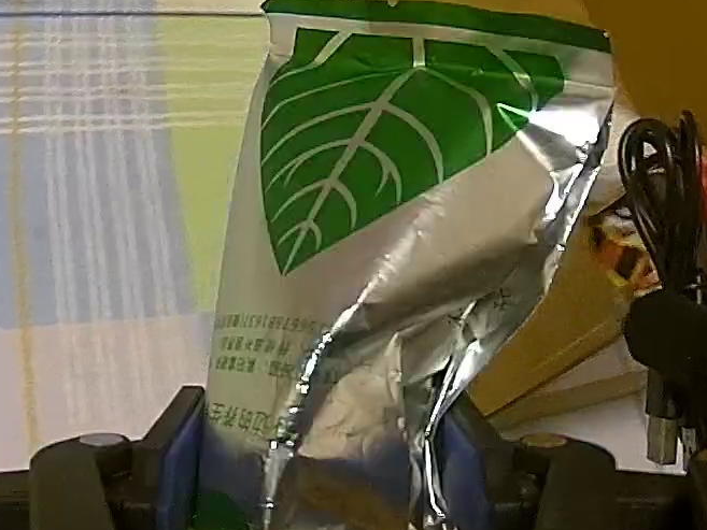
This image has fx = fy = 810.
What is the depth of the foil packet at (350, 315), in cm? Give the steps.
Physical size ≈ 5.0 cm
Edges: (218, 297), (507, 338)
Size in pixels = √((507 − 218)² + (338 − 297)²) = 292 px
Depth = focal length × physical size / size in pixels = 810 × 5.0 / 292 = 13.9 cm
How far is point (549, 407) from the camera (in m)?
0.34
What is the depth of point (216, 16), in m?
0.44
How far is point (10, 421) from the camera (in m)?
0.30
